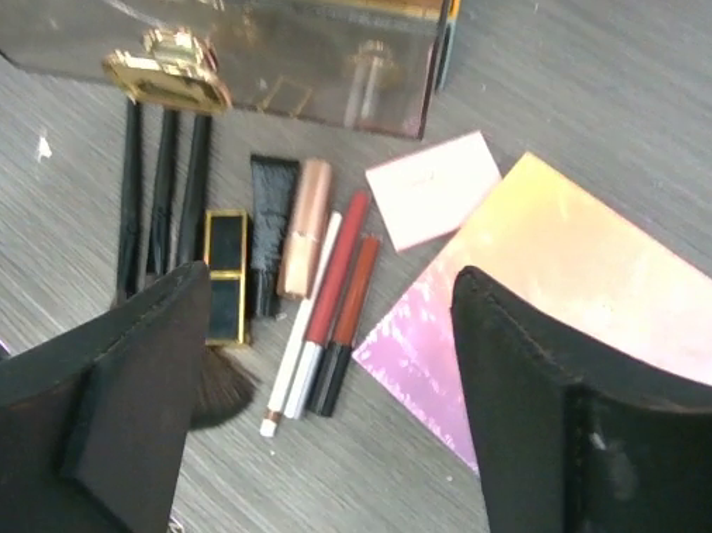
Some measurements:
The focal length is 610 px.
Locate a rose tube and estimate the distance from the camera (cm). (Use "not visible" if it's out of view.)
[307, 228], 34.0 centimetres
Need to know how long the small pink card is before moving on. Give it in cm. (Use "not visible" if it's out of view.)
Maybe 7.3 centimetres.
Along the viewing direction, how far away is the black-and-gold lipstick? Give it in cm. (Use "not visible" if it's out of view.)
It's about 33.2 centimetres away.
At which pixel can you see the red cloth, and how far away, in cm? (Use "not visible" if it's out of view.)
not visible
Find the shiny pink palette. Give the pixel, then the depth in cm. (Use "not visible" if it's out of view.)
[607, 281], 30.7 centimetres
